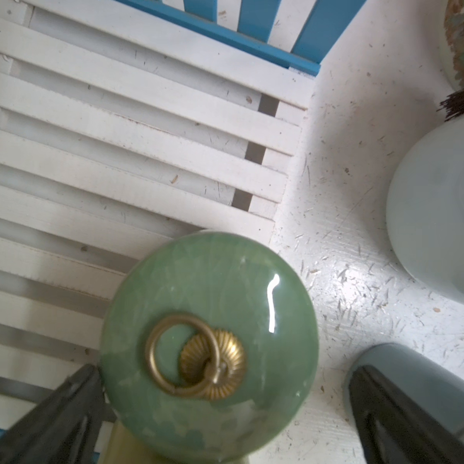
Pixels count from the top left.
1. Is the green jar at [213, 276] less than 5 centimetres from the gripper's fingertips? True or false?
true
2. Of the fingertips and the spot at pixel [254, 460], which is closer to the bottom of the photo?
the spot at pixel [254, 460]
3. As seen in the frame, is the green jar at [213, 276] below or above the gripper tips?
above
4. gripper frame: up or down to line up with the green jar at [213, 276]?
up
